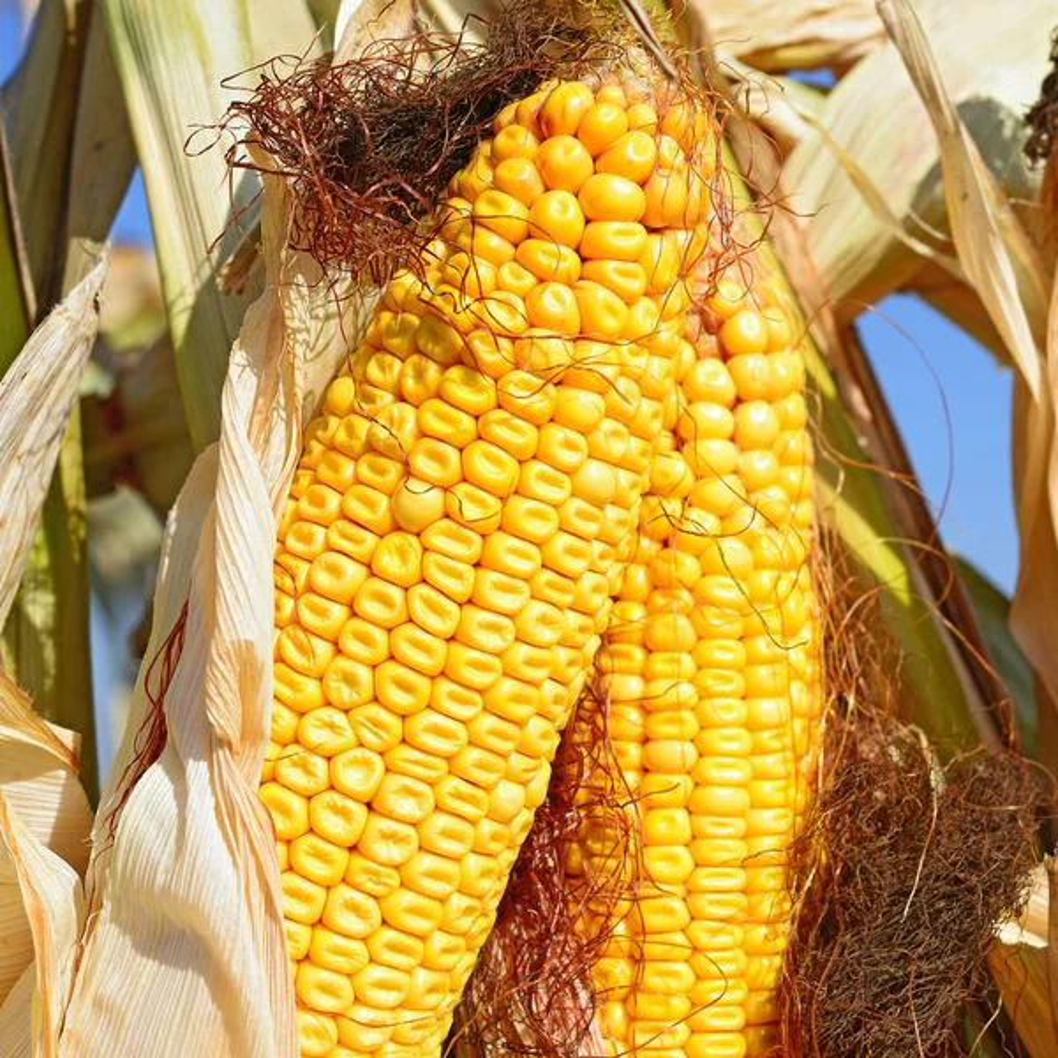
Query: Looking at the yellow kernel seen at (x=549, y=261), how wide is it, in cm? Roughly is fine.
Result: ~1 centimetre
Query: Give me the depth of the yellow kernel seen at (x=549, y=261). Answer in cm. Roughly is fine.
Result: ~29 centimetres
